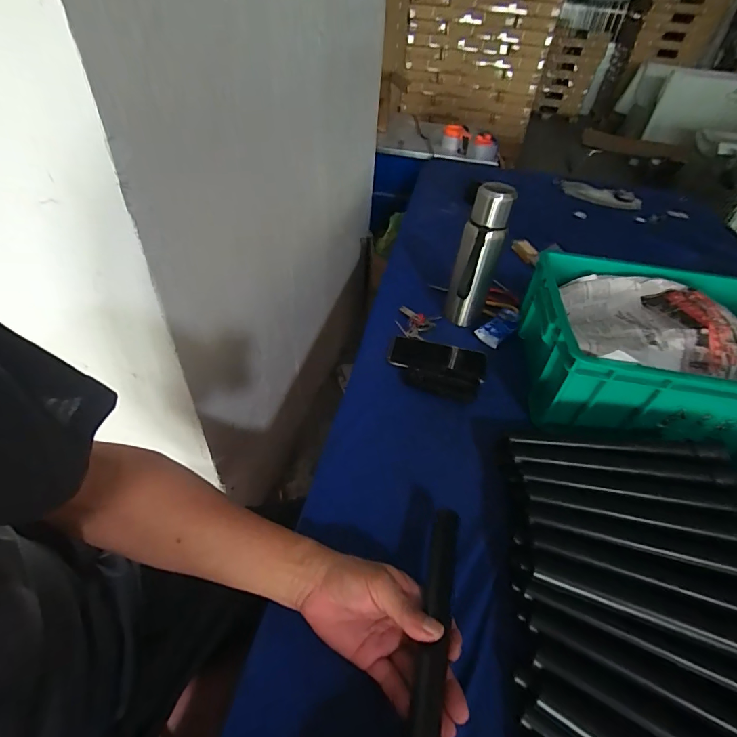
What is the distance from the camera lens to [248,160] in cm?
72.4

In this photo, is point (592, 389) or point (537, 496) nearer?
point (537, 496)

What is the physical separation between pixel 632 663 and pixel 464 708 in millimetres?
154

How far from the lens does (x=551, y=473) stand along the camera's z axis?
451 millimetres

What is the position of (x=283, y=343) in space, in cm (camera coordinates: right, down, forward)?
(-23.0, -6.7, 106.7)

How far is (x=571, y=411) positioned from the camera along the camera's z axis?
54.6 centimetres

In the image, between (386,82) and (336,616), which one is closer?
(336,616)

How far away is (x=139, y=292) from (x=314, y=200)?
602 mm

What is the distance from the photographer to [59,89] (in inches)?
15.83

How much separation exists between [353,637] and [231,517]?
0.153 m

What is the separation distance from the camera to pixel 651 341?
529 millimetres

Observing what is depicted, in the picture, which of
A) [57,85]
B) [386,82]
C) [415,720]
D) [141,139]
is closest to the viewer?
[415,720]

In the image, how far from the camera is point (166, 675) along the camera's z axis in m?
0.405

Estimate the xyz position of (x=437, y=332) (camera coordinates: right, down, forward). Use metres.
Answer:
(0.131, -0.068, 0.743)

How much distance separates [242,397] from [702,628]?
796 mm

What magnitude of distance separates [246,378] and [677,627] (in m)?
0.792

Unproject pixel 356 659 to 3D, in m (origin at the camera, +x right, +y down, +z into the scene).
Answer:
(-0.010, 0.253, 0.343)

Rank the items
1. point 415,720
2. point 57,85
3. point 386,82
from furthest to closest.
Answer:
point 386,82
point 57,85
point 415,720

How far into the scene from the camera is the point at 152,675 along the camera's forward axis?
15.71 inches

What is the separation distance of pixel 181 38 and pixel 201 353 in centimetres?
44.3

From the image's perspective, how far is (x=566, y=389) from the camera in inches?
20.33

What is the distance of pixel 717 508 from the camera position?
412 mm

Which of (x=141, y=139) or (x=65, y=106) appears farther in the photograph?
(x=141, y=139)
